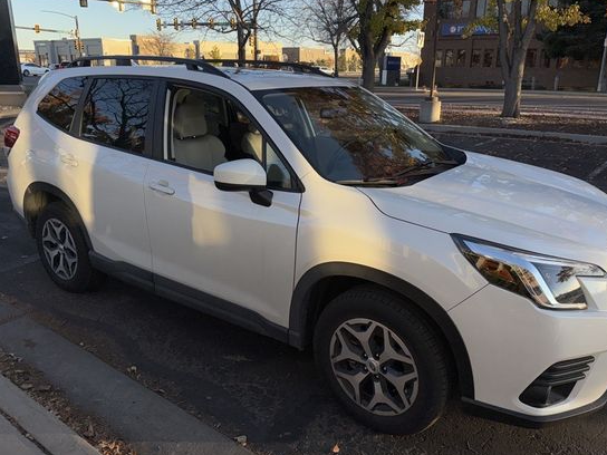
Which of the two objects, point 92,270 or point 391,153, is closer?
point 391,153

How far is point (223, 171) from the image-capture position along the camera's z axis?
273cm

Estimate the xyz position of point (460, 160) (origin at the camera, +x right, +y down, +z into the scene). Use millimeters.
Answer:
(1040, -448, 3569)

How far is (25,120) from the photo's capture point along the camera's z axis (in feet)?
14.4

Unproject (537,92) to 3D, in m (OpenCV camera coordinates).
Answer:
(16.52, -9.58, 37.78)

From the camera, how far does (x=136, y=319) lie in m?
3.96

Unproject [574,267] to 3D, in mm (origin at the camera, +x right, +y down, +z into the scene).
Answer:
(1114, 163, 2207)

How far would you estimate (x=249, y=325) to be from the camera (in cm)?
306

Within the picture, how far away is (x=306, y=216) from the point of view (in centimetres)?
265

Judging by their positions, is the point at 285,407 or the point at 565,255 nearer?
the point at 565,255

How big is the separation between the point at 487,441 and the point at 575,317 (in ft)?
2.89

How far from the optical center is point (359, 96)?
12.5 ft

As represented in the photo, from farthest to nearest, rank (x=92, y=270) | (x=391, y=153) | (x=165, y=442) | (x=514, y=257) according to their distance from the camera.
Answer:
(x=92, y=270) > (x=391, y=153) > (x=165, y=442) > (x=514, y=257)

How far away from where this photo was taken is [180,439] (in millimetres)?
2668

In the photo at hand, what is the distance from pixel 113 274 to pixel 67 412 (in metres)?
1.15

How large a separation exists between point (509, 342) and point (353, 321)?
0.72 m

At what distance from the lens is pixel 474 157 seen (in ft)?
12.1

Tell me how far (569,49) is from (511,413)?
43222 millimetres

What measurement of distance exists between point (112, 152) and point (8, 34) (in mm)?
22698

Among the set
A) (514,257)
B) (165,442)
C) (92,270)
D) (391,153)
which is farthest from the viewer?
(92,270)

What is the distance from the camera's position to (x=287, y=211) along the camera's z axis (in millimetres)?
2722

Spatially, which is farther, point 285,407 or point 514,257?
point 285,407

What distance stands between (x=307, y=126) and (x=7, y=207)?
5.28 metres
